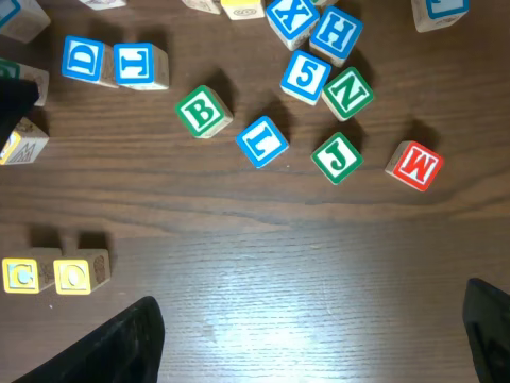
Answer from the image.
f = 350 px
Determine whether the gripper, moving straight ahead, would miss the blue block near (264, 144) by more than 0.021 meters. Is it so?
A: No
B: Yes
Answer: B: Yes
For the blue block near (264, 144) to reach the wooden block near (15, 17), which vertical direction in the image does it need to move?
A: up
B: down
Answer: A: up
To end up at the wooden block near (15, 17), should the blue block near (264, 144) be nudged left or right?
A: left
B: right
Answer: A: left
